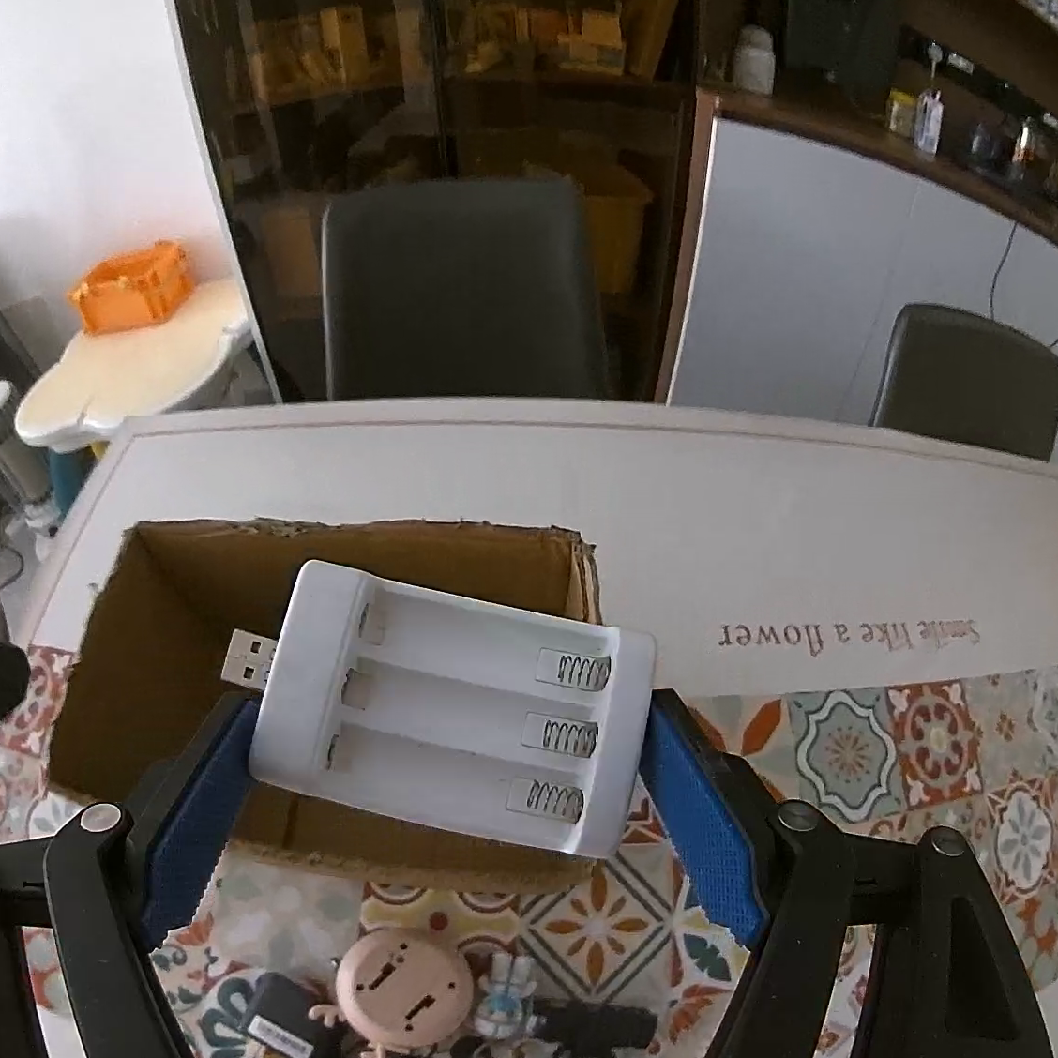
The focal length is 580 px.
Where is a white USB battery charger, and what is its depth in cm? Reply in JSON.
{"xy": [450, 709], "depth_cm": 10.8}
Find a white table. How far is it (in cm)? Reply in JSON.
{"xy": [769, 503], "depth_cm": 44.9}
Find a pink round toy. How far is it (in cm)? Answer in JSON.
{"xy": [408, 990], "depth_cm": 23.1}
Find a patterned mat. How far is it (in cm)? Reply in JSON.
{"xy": [910, 747], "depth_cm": 30.4}
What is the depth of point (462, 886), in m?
0.18
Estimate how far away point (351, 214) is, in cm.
69.2
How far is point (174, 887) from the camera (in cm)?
6.8
